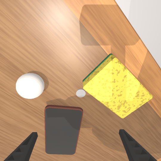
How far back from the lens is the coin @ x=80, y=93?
approx. 201mm
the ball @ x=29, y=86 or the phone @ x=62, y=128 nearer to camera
the ball
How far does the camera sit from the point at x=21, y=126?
approx. 241mm
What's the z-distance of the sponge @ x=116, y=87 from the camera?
approx. 169mm
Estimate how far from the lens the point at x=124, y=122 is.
approx. 243mm
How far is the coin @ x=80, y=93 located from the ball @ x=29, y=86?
approx. 87mm
